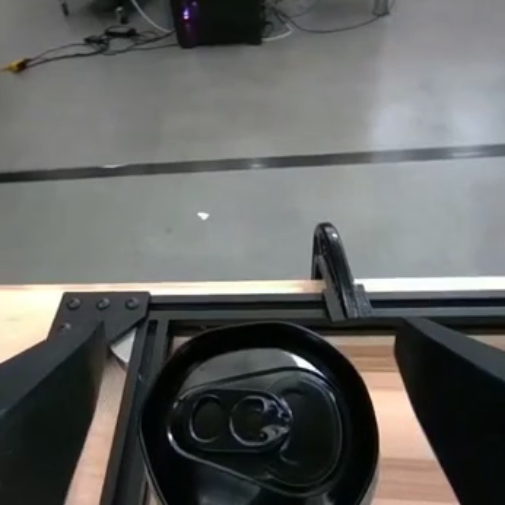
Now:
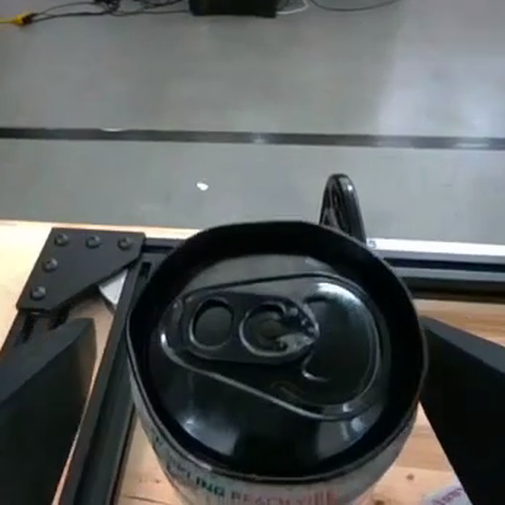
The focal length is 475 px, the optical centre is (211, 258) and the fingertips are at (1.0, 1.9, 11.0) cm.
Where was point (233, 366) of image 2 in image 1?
[226, 455]
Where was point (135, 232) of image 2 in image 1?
[140, 292]
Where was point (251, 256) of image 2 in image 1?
[238, 351]
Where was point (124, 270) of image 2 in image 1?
[133, 329]
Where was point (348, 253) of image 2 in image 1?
[315, 345]
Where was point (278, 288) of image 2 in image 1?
[259, 383]
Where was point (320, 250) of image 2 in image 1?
[293, 343]
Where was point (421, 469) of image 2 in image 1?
[422, 501]
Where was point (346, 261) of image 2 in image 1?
[314, 352]
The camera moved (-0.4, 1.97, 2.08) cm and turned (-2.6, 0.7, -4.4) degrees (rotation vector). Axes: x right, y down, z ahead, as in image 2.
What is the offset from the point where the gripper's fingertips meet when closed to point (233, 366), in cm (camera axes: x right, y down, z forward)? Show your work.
In image 1: (226, 455)
Lens distortion: small
With the camera's turn undone = (226, 455) rotated by (2.6, -0.7, 4.4) degrees = (206, 431)
Disparity in y = 431 - 366 = 65 px
Pixels from centre = 431 - 258 = 173 px
Depth = (focal length * move down - pixels from centre * move ahead) / disparity = (475 * 1.97 - 173 * 2.08) / 65 = (935.75 - 359.84) / 65 = 575.91 / 65 = 8.9 cm
Right of the camera = (x - centre x) * depth / focal length = (233 - 211) * 8.9 / 475 = 0.4 cm
Down from the camera = (y - centre y) * depth / focal length = (366 - 258) * 8.9 / 475 = 2.0 cm
From the fingertips = (right, down, depth) - fingertips = (0.4, 2.0, 8.9) - (1.0, 1.9, 11.0) = (-0.6, 0.1, -2.1) cm
Would the fingertips close on that exact spot? yes
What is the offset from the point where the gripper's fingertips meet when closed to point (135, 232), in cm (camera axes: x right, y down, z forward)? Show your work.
In image 1: (140, 292)
Lens distortion: small
With the camera's turn undone = (140, 292) rotated by (2.6, -0.7, 4.4) degrees = (133, 265)
Disparity in y = 265 - 232 = 33 px
Pixels from centre = 265 - 258 = 7 px
Depth = (focal length * move down - pixels from centre * move ahead) / disparity = (475 * 1.97 - 7 * 2.08) / 33 = (935.75 - 14.56) / 33 = 921.19 / 33 = 27.9 cm
Right of the camera = (x - centre x) * depth / focal length = (135 - 211) * 27.9 / 475 = -4.5 cm
Down from the camera = (y - centre y) * depth / focal length = (232 - 258) * 27.9 / 475 = -1.5 cm
From the fingertips = (right, down, depth) - fingertips = (-4.5, -1.5, 27.9) - (1.0, 1.9, 11.0) = (-5.5, -3.4, 16.9) cm
Would the fingertips close on that exact spot? no
